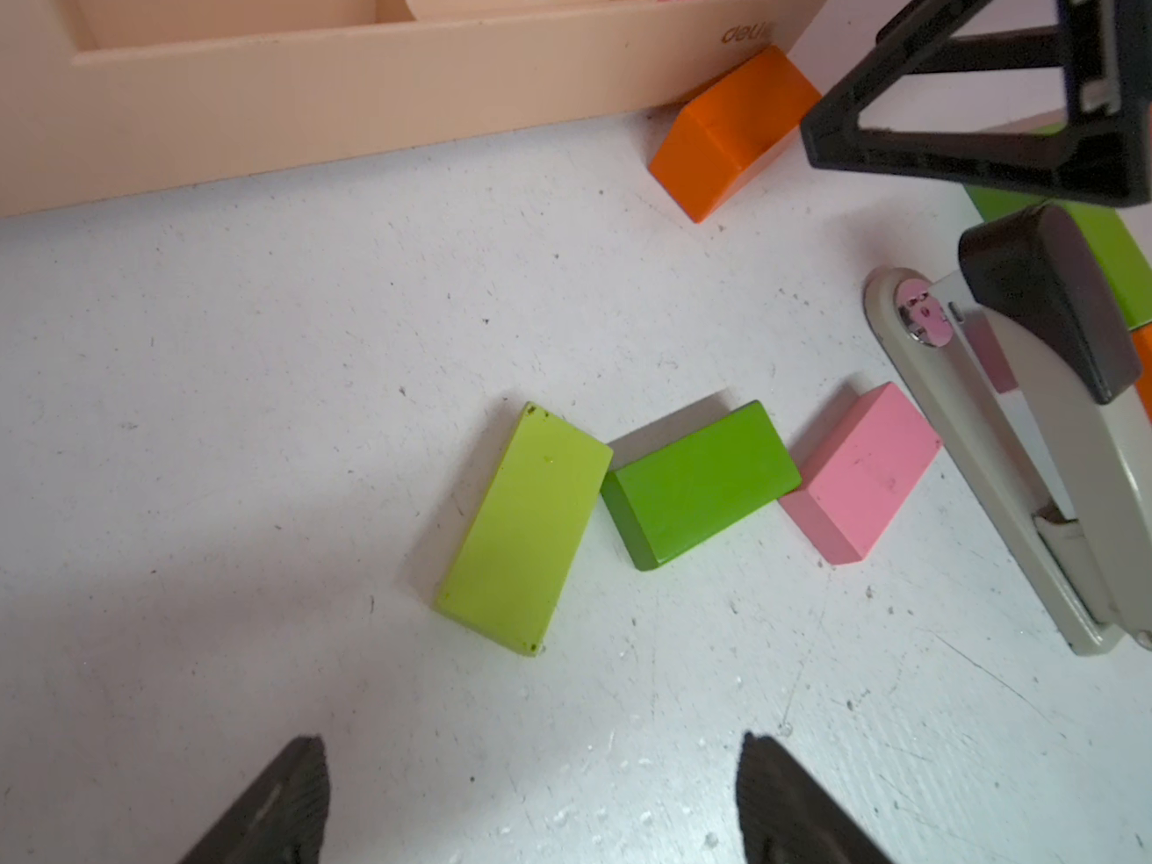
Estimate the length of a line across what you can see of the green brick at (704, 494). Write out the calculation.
Actual size: about 2.8 cm
Endpoints: (678, 441), (722, 529)
Size in the image = sqrt((722 - 678)^2 + (529 - 441)^2) = 98 px
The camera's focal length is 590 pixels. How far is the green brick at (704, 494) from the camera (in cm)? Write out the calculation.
Depth = focal length * actual size / size in the image = 590 * 2.8 / 98 = 16.9 cm
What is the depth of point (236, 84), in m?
0.146
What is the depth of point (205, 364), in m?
0.161
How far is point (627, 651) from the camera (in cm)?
17.1
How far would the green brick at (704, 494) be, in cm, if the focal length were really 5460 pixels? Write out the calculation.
Depth = focal length * actual size / size in the image = 5460 * 2.8 / 98 = 156.0 cm
